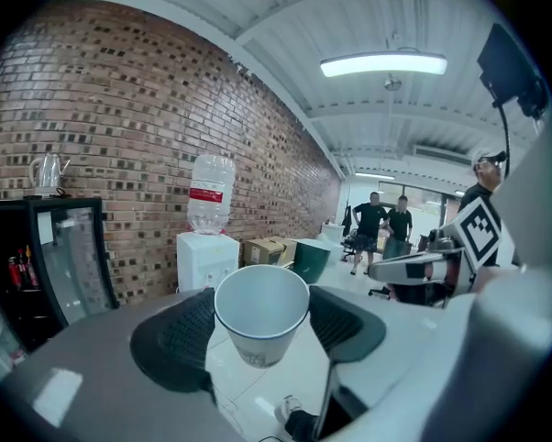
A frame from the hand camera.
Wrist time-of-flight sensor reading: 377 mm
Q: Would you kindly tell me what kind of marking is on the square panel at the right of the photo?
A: A black-and-white fiducial marker
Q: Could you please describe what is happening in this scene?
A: A gripper with dark fingers is holding a pale cup in an indoor room with a brick wall. A water dispenser with a large bottle on top stands beyond it, near some boxes and a dark cabinet with a kettle on it. Several people in dark shirts are standing towards the right, near some robotic equipment.
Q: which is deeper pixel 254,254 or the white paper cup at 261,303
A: pixel 254,254
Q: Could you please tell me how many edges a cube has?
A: A cube has twelve edges.
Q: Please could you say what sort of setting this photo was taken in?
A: An indoor workspace or lab
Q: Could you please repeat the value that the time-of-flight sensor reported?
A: 377 mm
